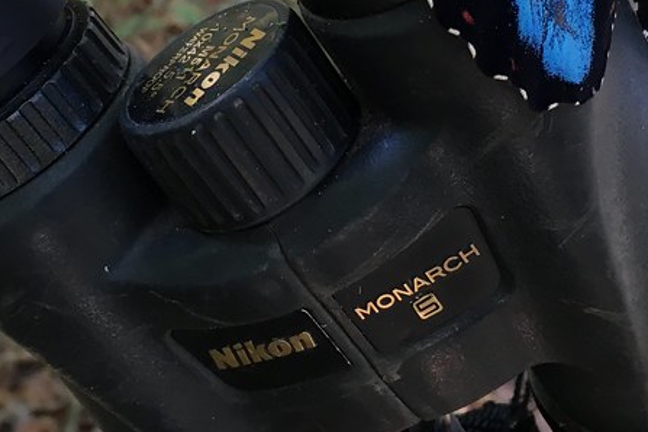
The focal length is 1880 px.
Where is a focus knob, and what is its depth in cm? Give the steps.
Pixel: (239, 116)
Edge pixels: (160, 181), (321, 48)
Apparent size = √((321 - 160)² + (181 - 48)²) = 209 px
True size ≈ 3.5 cm
Depth = focal length · true size / apparent size = 1880 · 3.5 / 209 = 31.5 cm
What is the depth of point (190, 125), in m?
0.309
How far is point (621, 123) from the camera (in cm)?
31.2
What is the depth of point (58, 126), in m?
0.319
